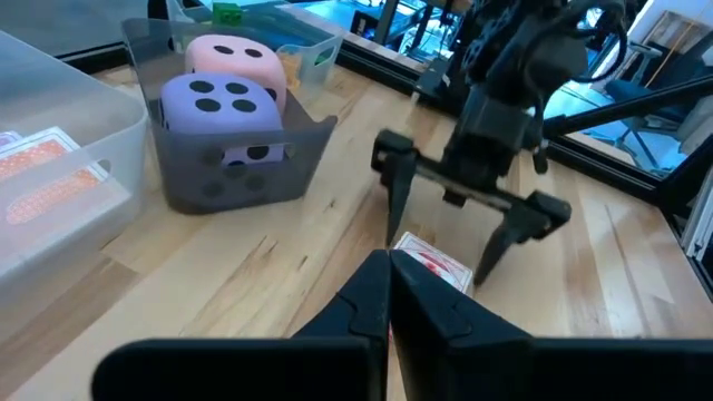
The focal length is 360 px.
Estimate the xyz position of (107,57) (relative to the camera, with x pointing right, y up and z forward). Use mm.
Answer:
(-281, 164, 399)

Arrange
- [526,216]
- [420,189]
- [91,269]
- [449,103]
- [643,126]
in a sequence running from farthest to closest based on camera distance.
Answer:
[643,126]
[449,103]
[420,189]
[526,216]
[91,269]

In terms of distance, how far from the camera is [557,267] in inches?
14.52

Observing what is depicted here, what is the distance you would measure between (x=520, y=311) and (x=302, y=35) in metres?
0.48

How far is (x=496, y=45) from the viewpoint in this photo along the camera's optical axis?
0.32 metres

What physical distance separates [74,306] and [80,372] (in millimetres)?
42

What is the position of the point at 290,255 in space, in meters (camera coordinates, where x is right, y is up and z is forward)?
(-0.054, -0.041, 0.284)

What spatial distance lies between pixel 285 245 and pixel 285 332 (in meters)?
0.07

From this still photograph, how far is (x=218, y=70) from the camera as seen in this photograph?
30.2cm

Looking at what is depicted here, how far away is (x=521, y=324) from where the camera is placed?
0.30 meters

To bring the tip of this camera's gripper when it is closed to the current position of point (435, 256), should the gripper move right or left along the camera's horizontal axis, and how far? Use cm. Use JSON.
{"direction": "right", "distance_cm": 5.5}

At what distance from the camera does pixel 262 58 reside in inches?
13.13

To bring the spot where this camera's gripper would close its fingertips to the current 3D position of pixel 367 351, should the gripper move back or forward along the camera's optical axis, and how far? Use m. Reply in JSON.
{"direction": "back", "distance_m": 0.075}

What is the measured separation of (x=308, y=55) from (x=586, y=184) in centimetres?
44.3

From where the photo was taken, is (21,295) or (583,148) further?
(583,148)

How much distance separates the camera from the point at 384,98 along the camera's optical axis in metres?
0.56

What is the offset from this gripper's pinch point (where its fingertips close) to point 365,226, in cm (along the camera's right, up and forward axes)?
(-0.4, -0.2, 22.3)

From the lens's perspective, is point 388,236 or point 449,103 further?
point 449,103

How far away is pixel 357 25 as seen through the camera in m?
2.37

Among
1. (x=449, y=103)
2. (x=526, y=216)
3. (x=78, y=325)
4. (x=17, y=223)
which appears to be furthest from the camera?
(x=449, y=103)

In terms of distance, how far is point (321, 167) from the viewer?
38.1 cm

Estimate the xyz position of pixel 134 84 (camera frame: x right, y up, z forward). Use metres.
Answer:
(-0.250, 0.133, 0.398)

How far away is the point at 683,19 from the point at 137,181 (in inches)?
161.76

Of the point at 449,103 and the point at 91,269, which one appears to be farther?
the point at 449,103

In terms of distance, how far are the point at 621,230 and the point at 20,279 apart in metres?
0.59

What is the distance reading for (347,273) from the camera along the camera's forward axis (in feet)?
0.94

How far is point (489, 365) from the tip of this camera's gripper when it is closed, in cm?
6.7
